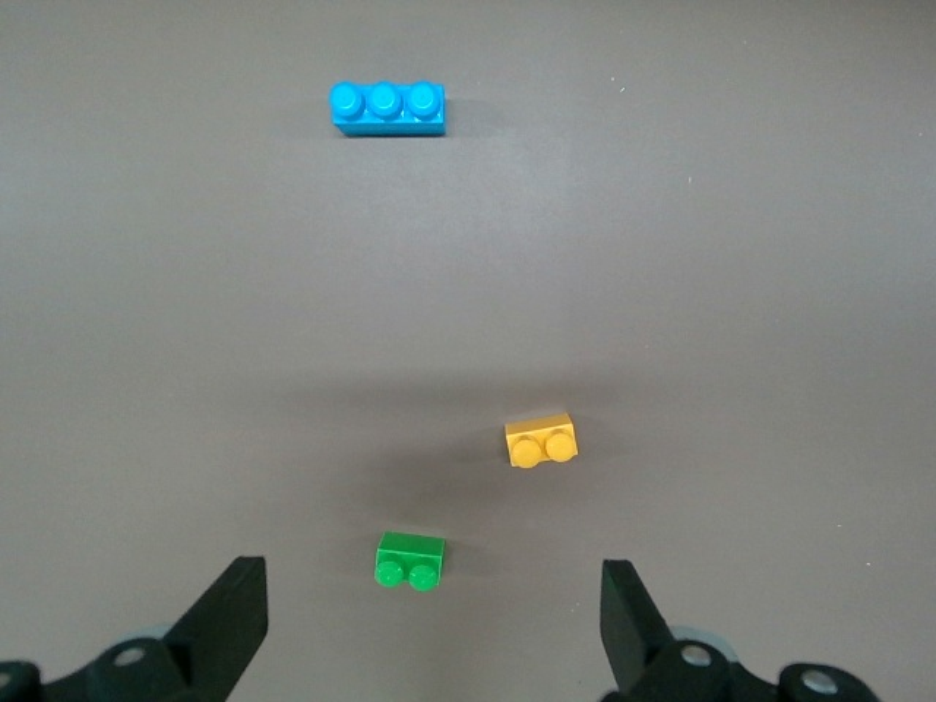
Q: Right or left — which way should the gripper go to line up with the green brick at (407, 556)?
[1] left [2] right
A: [1] left
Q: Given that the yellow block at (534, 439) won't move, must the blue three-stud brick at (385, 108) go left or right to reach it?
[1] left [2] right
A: [2] right
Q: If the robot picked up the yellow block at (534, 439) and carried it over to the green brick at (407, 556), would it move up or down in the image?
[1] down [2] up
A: [1] down
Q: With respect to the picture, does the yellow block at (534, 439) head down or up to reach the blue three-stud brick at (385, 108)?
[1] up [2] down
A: [1] up
